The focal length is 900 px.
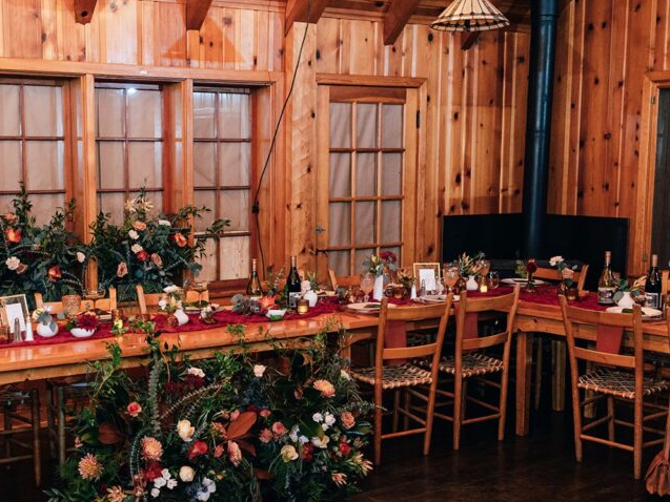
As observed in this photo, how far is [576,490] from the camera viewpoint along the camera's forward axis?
4753 mm

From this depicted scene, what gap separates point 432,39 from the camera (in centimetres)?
765

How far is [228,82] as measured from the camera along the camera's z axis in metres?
6.70

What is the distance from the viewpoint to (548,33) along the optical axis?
7.34 meters

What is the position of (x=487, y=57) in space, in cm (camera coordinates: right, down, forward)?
(133, -170, 797)

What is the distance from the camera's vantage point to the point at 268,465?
14.3 ft

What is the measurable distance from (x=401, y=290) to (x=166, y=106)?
2278 mm

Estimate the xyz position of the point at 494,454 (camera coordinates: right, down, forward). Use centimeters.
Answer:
(93, 119, 532)

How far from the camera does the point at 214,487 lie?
404cm

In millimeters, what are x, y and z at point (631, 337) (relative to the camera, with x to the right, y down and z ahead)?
(1672, 490, 5178)

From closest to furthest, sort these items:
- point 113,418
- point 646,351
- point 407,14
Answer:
point 113,418 < point 646,351 < point 407,14

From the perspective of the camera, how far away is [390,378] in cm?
521

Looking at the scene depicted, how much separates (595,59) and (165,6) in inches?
143

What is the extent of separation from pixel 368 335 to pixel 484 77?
11.7 feet

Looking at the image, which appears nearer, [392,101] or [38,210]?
[38,210]

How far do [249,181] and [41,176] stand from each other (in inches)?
64.5

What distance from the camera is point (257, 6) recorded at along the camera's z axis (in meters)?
6.74

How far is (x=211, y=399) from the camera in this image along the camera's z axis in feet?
13.5

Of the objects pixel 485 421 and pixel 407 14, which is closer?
pixel 485 421

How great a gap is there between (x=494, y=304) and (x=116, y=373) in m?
2.45

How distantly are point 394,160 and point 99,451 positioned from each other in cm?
430

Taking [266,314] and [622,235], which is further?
[622,235]

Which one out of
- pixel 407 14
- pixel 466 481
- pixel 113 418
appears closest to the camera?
pixel 113 418
